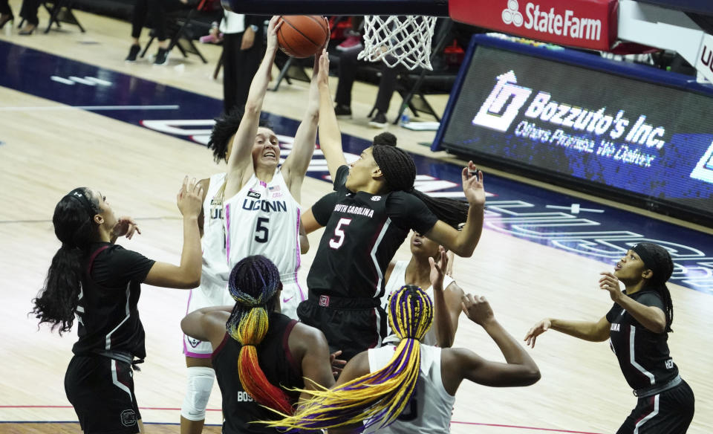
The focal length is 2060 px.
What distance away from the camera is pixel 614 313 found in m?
9.98

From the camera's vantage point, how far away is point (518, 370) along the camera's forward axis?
23.2 ft

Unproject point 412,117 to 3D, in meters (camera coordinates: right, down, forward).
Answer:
(0.81, -1.42, 29.59)

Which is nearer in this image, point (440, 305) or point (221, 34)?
point (440, 305)

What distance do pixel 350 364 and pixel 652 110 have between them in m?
15.0

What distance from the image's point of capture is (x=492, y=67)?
24047mm

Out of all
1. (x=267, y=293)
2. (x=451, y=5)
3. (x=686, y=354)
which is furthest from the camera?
(x=686, y=354)

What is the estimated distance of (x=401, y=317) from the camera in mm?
6887

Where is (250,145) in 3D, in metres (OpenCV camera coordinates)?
(-0.51, -0.35, 9.94)

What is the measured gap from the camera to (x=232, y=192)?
32.9ft

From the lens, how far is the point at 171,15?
111 ft

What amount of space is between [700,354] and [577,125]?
8.64m

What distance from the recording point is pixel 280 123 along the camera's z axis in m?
26.5

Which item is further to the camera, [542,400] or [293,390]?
[542,400]

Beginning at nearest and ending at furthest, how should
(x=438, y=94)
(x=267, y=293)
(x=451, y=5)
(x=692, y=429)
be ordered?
(x=267, y=293) → (x=451, y=5) → (x=692, y=429) → (x=438, y=94)

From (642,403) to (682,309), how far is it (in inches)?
248

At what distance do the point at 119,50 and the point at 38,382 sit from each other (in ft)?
79.7

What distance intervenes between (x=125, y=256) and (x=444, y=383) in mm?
1677

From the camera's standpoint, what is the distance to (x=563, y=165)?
22.7 metres

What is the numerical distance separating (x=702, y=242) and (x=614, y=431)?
818 cm

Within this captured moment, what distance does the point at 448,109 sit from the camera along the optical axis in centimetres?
2437

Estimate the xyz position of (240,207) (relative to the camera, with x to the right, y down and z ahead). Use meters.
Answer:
(-0.56, -0.04, 9.90)

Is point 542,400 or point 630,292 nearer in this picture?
point 630,292
